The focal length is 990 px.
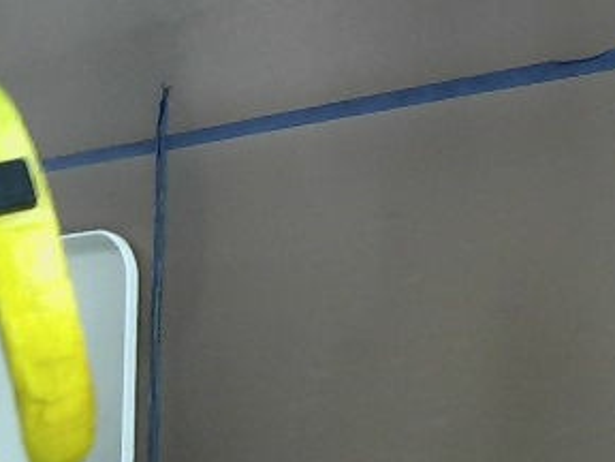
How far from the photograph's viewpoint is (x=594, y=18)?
1.501 ft

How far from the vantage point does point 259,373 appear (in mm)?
586

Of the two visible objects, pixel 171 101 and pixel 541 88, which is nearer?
pixel 541 88

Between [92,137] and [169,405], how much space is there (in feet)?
0.657

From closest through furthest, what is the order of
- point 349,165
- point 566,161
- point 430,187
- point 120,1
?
point 566,161
point 430,187
point 349,165
point 120,1

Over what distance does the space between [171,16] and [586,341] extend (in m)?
0.363

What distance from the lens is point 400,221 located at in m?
0.527

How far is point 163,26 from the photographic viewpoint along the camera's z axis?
0.669 metres

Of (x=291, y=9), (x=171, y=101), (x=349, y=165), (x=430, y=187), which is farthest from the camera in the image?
(x=171, y=101)

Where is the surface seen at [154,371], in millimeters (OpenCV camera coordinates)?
(-96, 89, 646)

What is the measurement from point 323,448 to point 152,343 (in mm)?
153

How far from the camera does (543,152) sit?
0.471 metres

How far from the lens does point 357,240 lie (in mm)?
545

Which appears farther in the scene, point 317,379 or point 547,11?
point 317,379

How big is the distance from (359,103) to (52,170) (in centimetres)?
28.4

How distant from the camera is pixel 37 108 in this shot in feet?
2.483

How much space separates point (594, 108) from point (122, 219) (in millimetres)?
347

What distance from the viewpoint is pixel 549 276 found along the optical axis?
1.524 ft

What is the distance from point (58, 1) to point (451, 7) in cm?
35.7

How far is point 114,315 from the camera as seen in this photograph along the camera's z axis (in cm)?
67.2

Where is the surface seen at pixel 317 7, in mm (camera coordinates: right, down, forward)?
(6, -132, 579)

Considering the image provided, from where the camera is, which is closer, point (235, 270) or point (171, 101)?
point (235, 270)

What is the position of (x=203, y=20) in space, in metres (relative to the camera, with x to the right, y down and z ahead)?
(-0.067, -0.136, 0.643)
